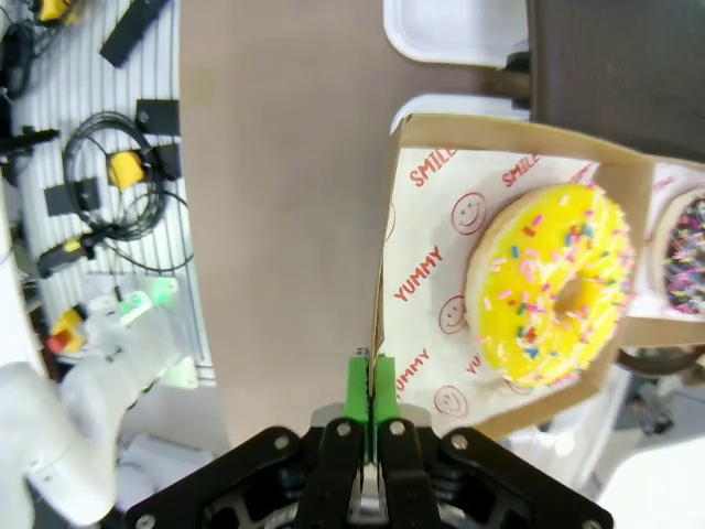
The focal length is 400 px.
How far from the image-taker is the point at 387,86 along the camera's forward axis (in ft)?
1.315

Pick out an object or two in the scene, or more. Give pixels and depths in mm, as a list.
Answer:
- box [441, 299]: 167 mm
- yellow donut [551, 289]: 140 mm

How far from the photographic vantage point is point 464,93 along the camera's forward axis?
39.3cm

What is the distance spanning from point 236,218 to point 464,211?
0.368 meters

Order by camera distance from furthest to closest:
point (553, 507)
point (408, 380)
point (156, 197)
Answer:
point (156, 197), point (408, 380), point (553, 507)

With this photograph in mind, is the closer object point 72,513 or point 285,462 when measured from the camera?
point 285,462

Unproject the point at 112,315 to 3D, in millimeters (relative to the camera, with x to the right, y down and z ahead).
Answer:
(-439, 75, 636)

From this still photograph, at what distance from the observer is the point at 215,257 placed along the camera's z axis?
19.35 inches

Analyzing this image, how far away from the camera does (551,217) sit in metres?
0.134

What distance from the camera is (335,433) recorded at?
10.3 cm

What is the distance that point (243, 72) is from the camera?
40.6cm

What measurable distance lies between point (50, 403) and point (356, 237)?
0.435 metres

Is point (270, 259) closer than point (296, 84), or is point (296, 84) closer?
point (296, 84)

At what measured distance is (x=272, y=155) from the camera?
0.440 m

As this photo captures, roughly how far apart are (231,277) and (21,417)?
33.0 cm

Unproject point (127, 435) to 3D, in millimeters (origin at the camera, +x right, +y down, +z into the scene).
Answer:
(-1311, 935, 1929)

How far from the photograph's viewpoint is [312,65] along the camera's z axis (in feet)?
1.308

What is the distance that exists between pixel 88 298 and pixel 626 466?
114.1 cm
